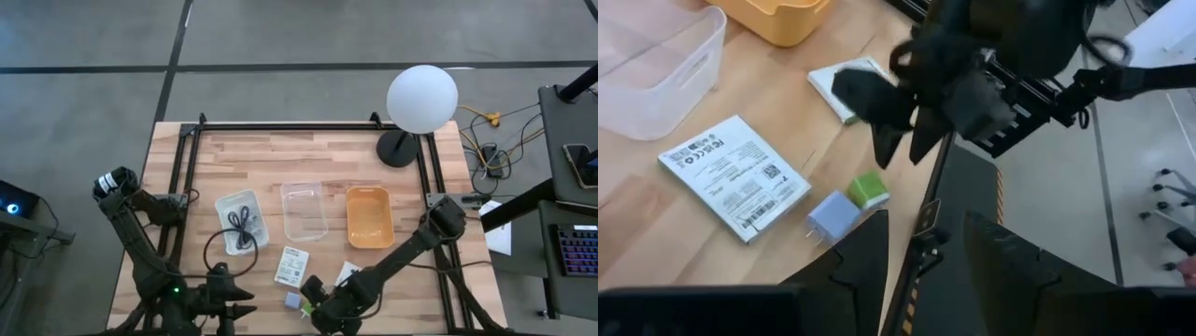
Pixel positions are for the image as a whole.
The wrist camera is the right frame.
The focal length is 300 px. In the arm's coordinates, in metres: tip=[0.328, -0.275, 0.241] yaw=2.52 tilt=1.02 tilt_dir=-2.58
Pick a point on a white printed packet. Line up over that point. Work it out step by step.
White printed packet: at (736, 175)
Spot straight below the gripper: (778, 305)
Offset right in the picture ≈ -0.066 m
Offset up in the picture ≈ 0.106 m
Picture right, in the arm's axes = (cos(yaw), sin(yaw)) = (cos(2.52), sin(2.52)) = (-0.813, 0.582)
Picture up, in the arm's axes = (-sin(yaw), cos(yaw)) = (-0.582, -0.813)
Move = offset right × picture right + offset up × picture up = -0.066 × (-0.813, 0.582) + 0.106 × (-0.582, -0.813) = (-0.008, -0.125) m
Target = tip + move = (0.328, -0.275) + (-0.008, -0.125) = (0.320, -0.400) m
Length of the move = √((-0.008)² + (-0.125)²) = 0.125 m
Lined up already (within 0.02 m)? 0.125 ≥ 0.02, so no
